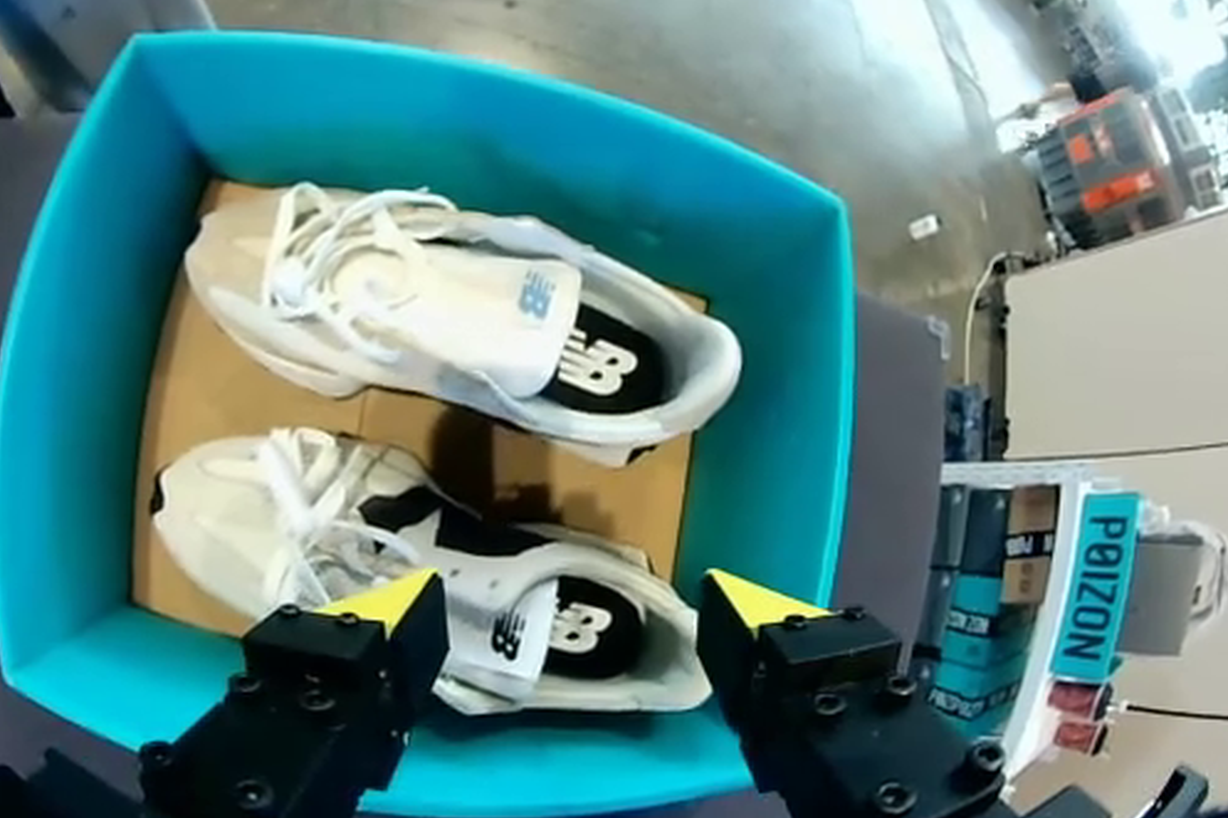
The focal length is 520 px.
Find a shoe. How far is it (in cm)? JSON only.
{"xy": [401, 290], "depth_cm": 20.2}
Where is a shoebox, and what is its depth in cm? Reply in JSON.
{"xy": [774, 458], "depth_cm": 25.6}
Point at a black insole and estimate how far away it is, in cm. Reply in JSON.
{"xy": [616, 369], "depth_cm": 27.9}
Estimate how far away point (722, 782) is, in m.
0.18
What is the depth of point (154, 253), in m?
0.22
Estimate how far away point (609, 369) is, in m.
0.28
